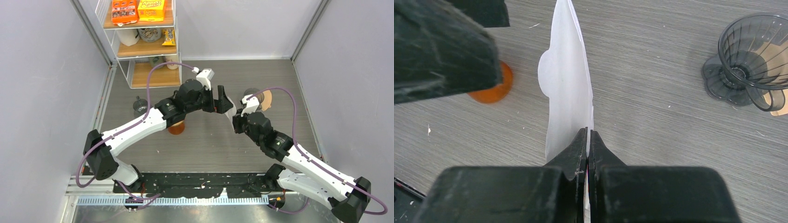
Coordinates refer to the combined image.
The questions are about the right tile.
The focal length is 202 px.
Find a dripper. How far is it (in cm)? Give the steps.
Pixel: (752, 56)
Edge pixels: (744, 16), (744, 104)
Apparent size = 104 - 16 = 88 px
True size ~ 12.3 cm
Distance from the camera = focal length * true size / apparent size = 202 * 12.3 / 88 = 28.2 cm
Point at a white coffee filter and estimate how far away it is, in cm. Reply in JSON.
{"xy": [566, 89], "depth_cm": 12.6}
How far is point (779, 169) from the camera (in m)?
0.28
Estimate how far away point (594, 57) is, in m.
0.37
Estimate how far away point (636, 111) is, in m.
0.33
